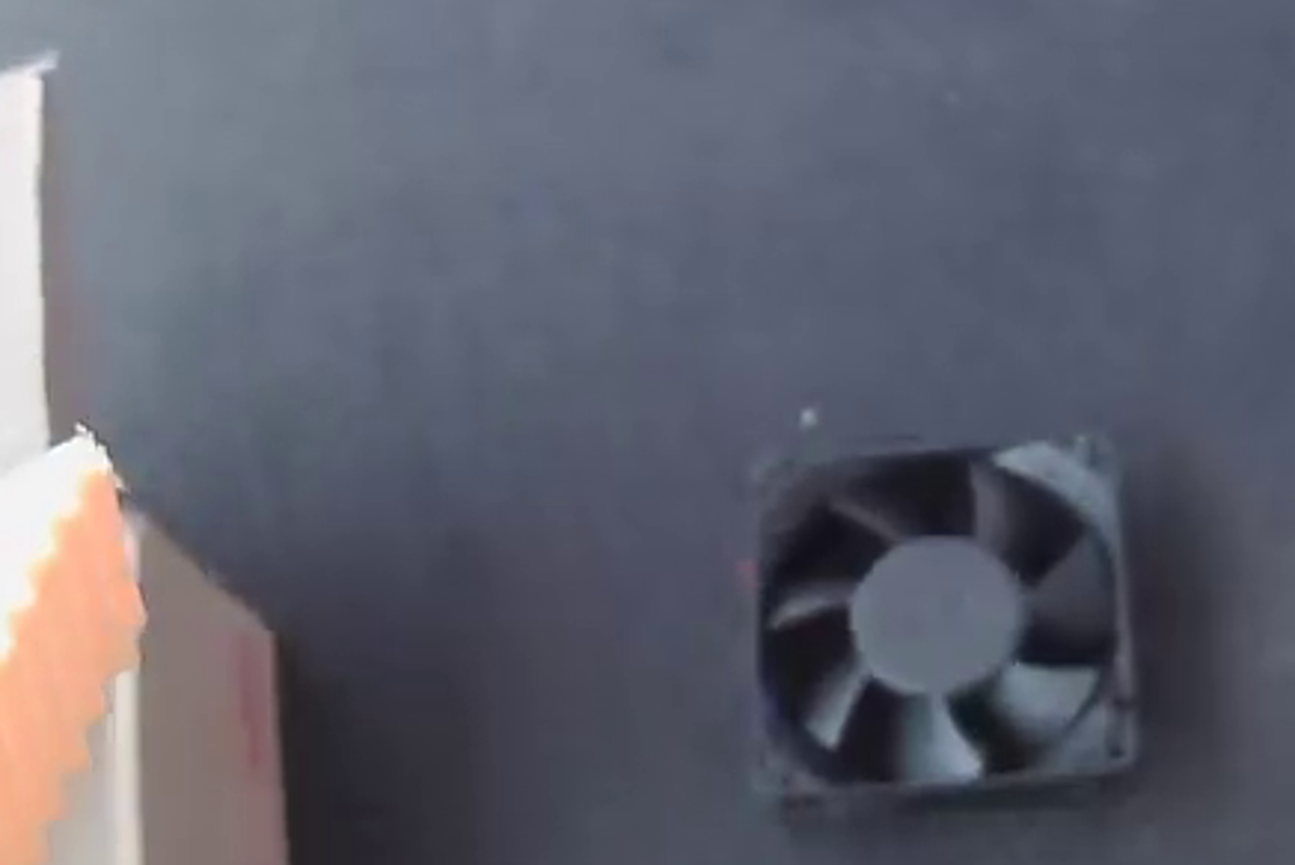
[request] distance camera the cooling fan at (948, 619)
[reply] 38.9 centimeters
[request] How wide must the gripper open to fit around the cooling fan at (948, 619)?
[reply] 9.2 centimeters
